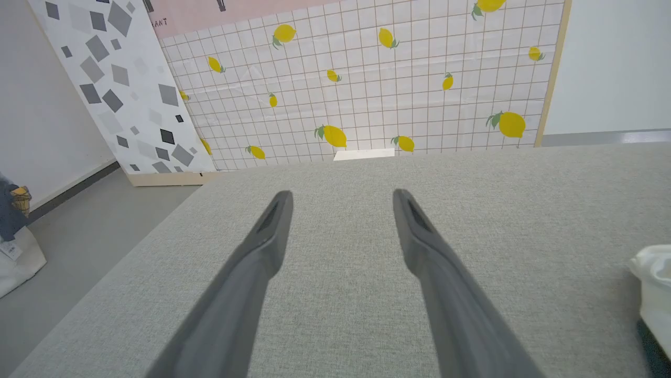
[request] Where in the image can you see a lemon-patterned panel?
[reply] (366,79)
[request] Work out how far the spot at pixel (557,66) is from the camera's viewpoint.
[reply] The spot at pixel (557,66) sits about 726 millimetres away.
[request] For this image, determine the depth of the spot at pixel (253,23).
[reply] I'd estimate 827 millimetres.
